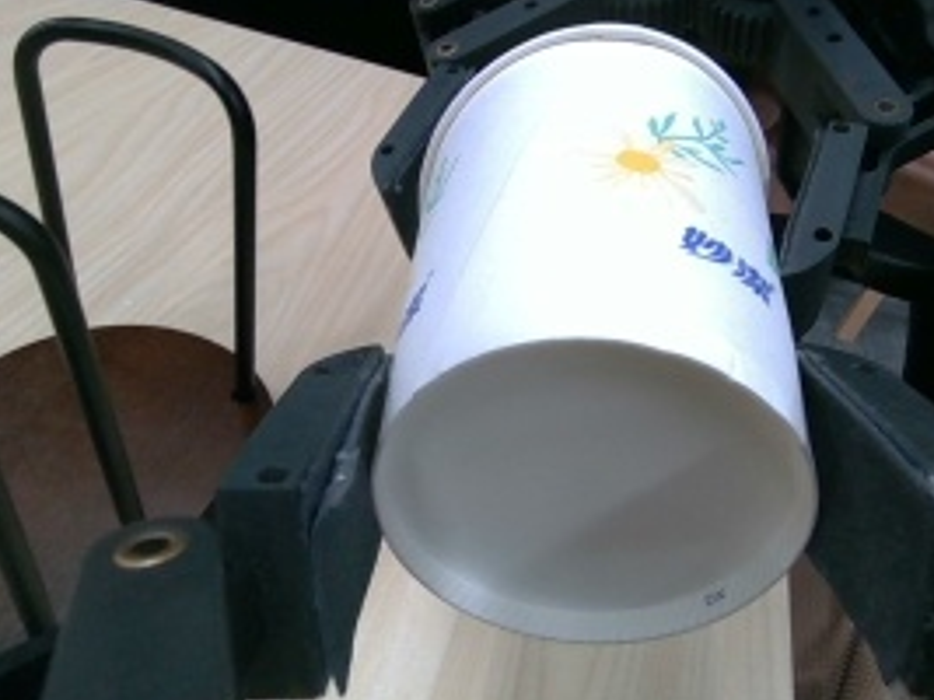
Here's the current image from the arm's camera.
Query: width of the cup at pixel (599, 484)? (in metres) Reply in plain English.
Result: For the cup at pixel (599, 484), the width is 0.043m.
